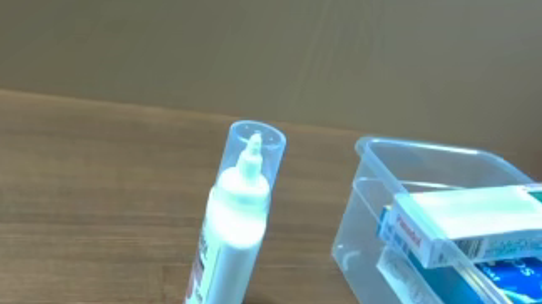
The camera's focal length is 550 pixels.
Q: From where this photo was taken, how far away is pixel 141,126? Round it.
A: Depth: 55 cm.
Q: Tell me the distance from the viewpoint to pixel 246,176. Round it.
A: Roughly 28 cm from the viewpoint.
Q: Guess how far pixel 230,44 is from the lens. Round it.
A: Depth: 60 cm.
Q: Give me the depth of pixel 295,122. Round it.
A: Estimated at 67 cm.
